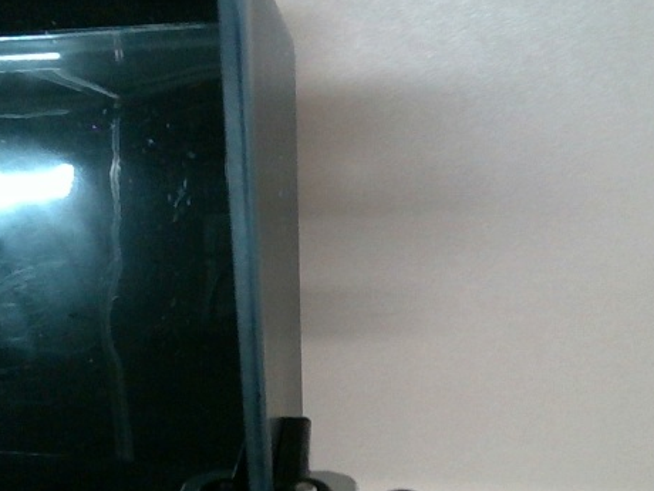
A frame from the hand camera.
Checking: how far is the spot at <218, 191> from my camera right now (metres)?
Answer:
0.202m
What depth would a depth sensor at the camera report for the thin wall at <238, 188> (metres)?
Answer:
0.088m
Depth-wise, which is further back, the spot at <73, 198> or the spot at <509, 118>?
Answer:
the spot at <509, 118>
Tell me how far into the scene the spot at <630, 457> sits, measured from the camera. Report lengths in metres.
Answer:
0.295m
Which is nearer in depth, the spot at <47, 32> or the spot at <410, 14>?
Answer:
the spot at <47, 32>
Guess how far the spot at <122, 87> is from the lens. Report lengths in metres.
Answer:
0.194m
Kindly provide the distance between the spot at <47, 32> and the thin wall at <238, 188>. Report lengths in metres.
Answer:
0.144m
